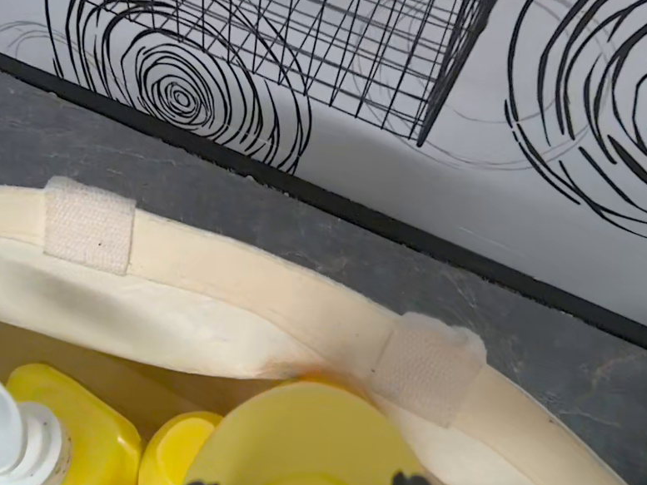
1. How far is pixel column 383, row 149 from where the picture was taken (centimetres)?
roughly 55.7 cm
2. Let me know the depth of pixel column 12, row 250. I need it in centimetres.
roughly 25.4 cm
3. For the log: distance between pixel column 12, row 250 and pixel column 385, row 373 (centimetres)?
roughly 17.5 cm
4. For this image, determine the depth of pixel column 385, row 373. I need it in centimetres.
roughly 23.5 cm
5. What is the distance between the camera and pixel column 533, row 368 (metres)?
roughly 0.548 m
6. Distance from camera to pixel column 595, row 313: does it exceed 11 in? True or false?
true
